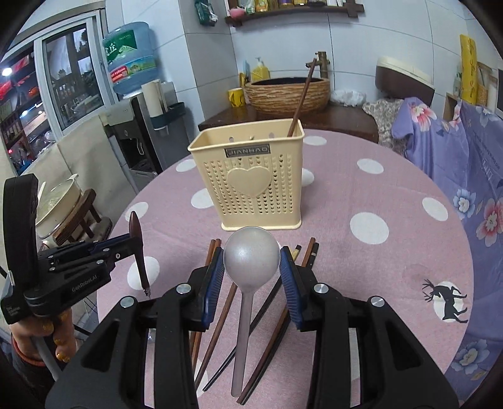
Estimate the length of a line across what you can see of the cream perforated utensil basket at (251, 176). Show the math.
Real size ≈ 13.0 cm
Edges: (201, 176), (301, 173)
Size in the image = √((301 − 201)² + (176 − 173)²) = 100 px
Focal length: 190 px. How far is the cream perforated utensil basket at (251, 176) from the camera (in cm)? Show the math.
Distance from the camera = focal length × real size ÷ size in the image = 190 × 13.0 ÷ 100 = 24.7 cm
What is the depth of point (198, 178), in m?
0.466
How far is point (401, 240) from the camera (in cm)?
23.7
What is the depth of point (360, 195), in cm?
33.0
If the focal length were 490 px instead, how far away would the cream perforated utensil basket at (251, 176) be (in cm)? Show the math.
Distance from the camera = focal length × real size ÷ size in the image = 490 × 13.0 ÷ 100 = 63.7 cm
